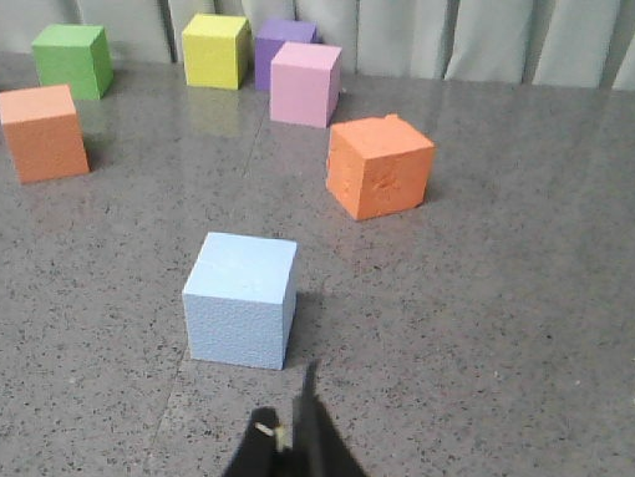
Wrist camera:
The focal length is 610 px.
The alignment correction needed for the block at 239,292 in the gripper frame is 2.8cm left and 5.8cm down.
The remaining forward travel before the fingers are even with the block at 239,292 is 23.3cm.
